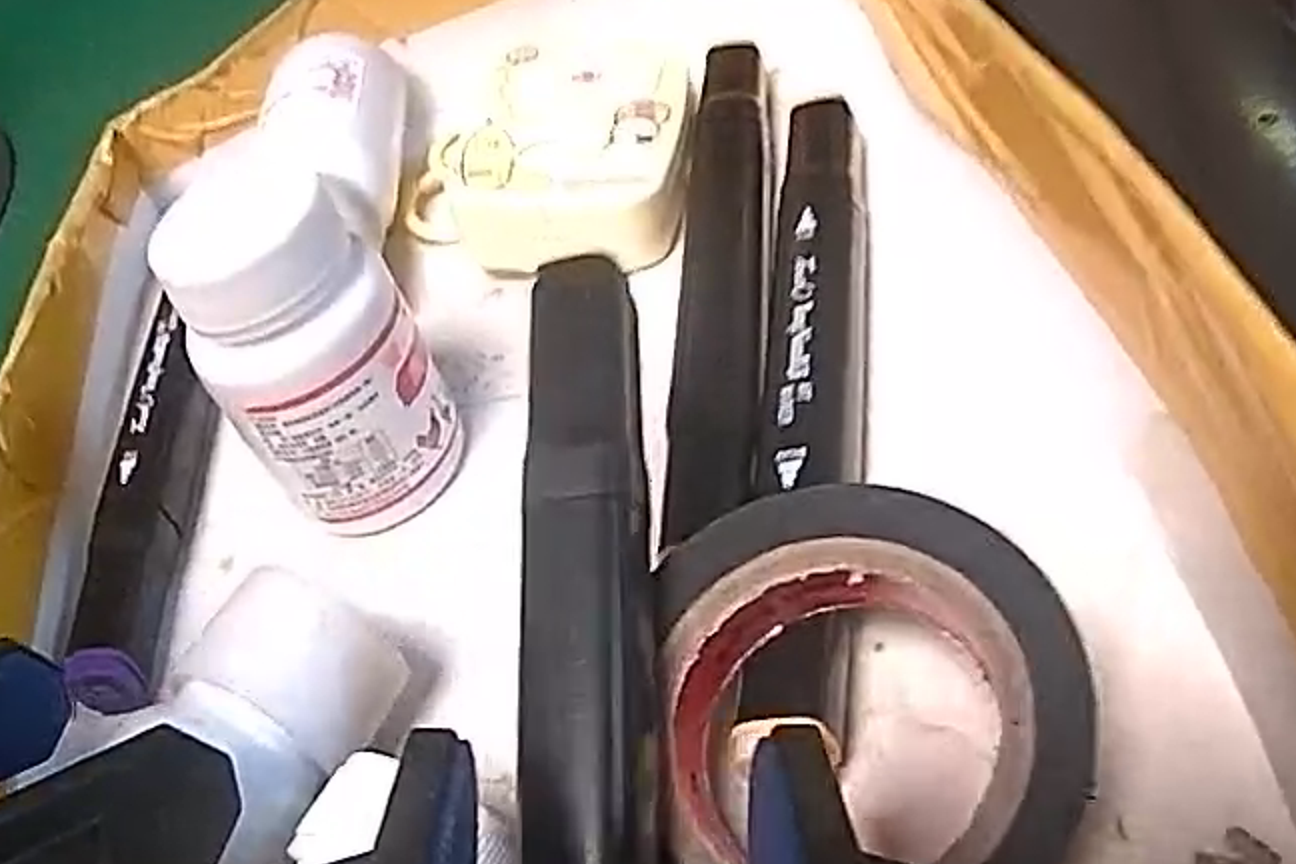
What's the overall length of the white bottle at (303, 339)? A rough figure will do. approx. 3 inches
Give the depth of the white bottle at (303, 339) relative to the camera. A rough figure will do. approx. 7 inches
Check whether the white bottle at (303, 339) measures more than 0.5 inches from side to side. yes
